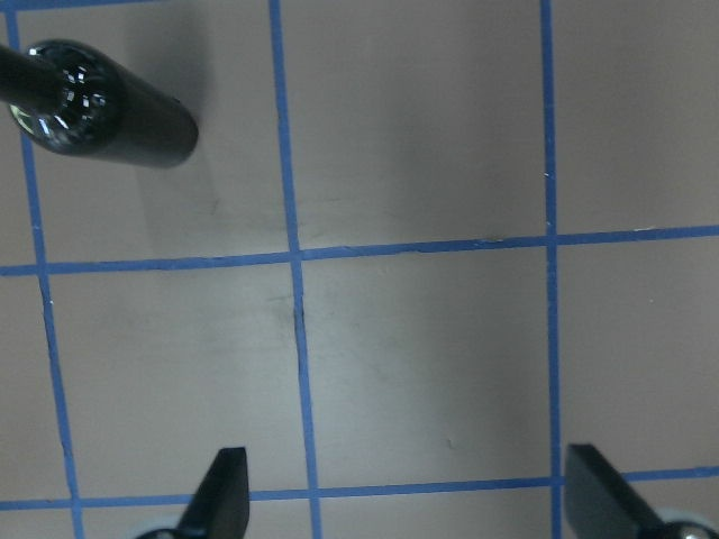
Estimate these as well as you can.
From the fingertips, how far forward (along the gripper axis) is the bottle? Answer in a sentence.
Along where the gripper points, the separation between its tips and the bottle is 6.3 inches.

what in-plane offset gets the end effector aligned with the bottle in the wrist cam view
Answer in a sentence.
For the TCP to aim directly at the bottle, the required in-plane correction is 7.1 inches to the left and 5.6 inches up.

